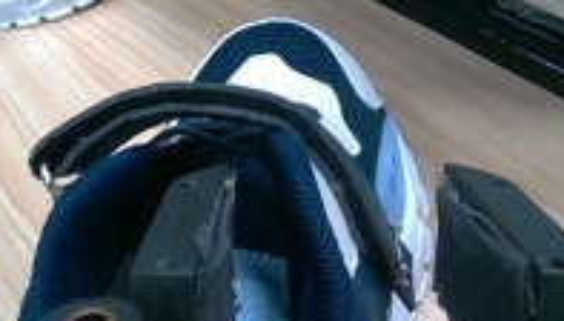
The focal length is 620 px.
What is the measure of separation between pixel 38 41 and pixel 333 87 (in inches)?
8.21

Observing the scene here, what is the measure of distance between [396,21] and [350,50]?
29 mm

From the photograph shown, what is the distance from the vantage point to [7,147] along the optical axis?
286mm

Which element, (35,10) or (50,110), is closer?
(50,110)

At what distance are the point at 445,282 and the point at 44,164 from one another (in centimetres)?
9.1

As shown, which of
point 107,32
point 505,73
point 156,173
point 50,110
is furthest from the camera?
point 107,32

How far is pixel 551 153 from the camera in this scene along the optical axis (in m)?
0.231

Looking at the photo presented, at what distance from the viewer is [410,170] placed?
0.210 m

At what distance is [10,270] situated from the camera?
237mm

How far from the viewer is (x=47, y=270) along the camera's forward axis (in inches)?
4.49

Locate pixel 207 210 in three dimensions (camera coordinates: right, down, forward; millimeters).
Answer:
(-10, 7, 85)

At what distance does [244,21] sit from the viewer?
0.322 metres

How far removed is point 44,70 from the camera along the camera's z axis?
0.324 metres

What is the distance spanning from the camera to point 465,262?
87mm

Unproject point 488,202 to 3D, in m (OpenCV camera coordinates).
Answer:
(0.029, 0.006, 0.087)

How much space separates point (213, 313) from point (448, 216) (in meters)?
0.039

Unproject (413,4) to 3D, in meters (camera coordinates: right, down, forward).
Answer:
(0.062, -0.073, 0.294)

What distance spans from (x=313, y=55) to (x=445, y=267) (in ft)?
0.433

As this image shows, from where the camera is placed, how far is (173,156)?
131 mm

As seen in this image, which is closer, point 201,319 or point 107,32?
point 201,319

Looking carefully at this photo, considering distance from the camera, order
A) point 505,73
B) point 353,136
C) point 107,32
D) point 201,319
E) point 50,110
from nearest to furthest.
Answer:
1. point 201,319
2. point 353,136
3. point 505,73
4. point 50,110
5. point 107,32

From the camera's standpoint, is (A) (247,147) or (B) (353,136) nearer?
(A) (247,147)
